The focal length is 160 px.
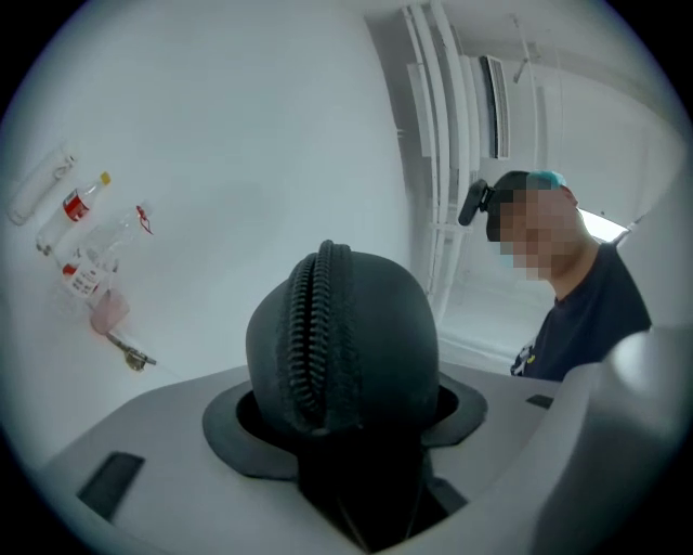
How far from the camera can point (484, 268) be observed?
1.950 m

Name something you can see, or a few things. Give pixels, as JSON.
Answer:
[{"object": "case", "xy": [340, 336]}]

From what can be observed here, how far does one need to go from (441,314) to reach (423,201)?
1311mm

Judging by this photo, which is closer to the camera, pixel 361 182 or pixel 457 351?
pixel 361 182

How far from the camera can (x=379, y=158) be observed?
961mm

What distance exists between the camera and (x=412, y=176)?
147.7cm

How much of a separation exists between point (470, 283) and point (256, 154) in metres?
2.762

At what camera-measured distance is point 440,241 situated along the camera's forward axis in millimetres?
1632

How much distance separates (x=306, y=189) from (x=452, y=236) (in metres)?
1.662

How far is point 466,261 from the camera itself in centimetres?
209.7

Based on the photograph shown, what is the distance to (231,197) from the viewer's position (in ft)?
1.293

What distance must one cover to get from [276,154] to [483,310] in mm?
2420

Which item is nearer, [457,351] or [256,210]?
[256,210]

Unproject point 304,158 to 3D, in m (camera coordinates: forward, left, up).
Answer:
(0.550, 0.168, 0.466)

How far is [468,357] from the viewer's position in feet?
4.563

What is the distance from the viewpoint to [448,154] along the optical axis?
1.049 m

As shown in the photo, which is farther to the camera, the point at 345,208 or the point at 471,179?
the point at 471,179

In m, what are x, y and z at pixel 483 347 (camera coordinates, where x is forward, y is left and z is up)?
(1.234, -1.304, -0.673)
